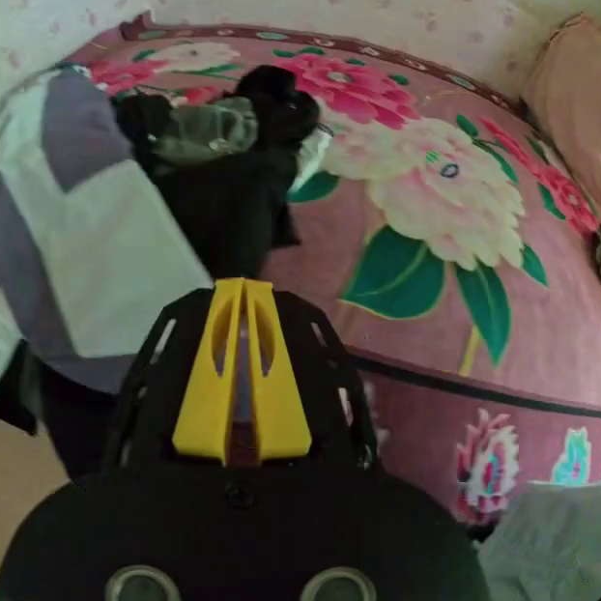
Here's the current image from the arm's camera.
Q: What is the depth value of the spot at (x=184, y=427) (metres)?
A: roughly 0.062 metres
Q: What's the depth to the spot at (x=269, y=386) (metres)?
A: roughly 0.077 metres
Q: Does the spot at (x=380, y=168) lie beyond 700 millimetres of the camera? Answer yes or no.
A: no
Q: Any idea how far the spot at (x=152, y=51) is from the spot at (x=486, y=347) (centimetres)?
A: roughly 165.7 centimetres
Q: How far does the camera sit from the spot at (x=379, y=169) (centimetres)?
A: roughly 54.0 centimetres
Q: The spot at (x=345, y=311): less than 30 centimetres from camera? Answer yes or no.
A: no
